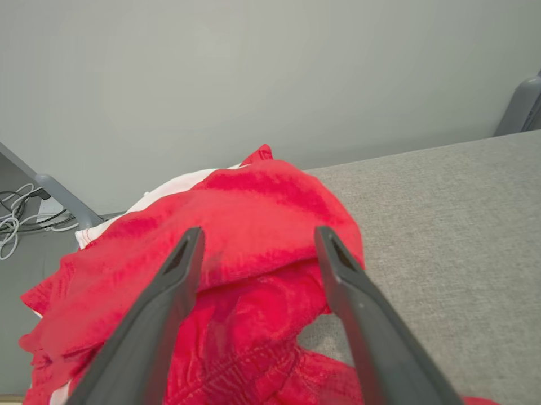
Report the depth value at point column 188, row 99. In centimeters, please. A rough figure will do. It's about 44 centimeters away.
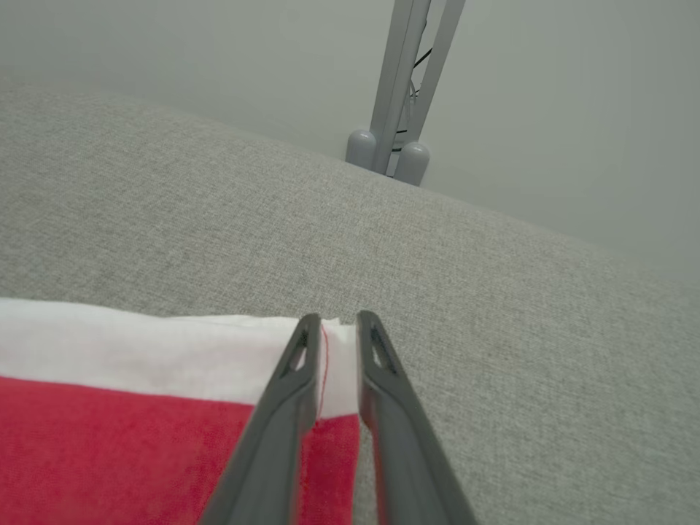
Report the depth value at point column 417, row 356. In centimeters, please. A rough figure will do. It's about 14 centimeters away.
